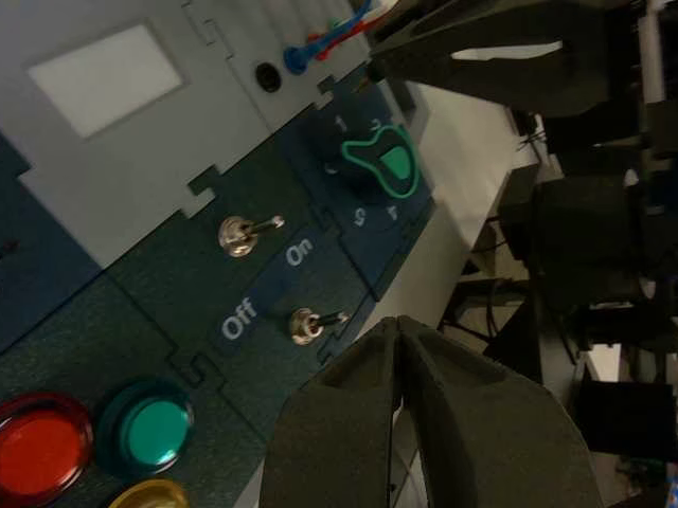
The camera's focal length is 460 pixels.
Seen from the camera, the spot at (675, 142) lies at a depth of 98 mm.
From the look of it, the spot at (414, 198) is 301 mm from the camera.
The spot at (278, 352) lies at roughly 207 mm from the camera.
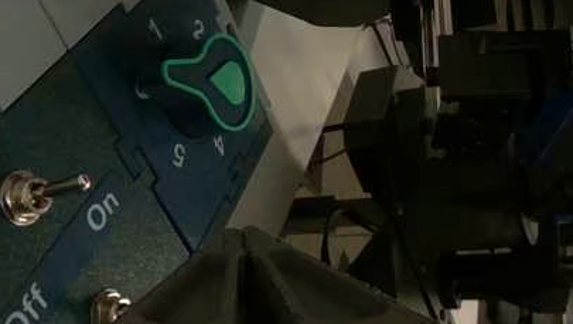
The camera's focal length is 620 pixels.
Seen from the camera, the spot at (532, 120) lies at a depth of 135 mm.
From the look of it, the spot at (324, 60) is 449 mm from the camera.
The spot at (126, 258) lies at roughly 219 mm from the camera.
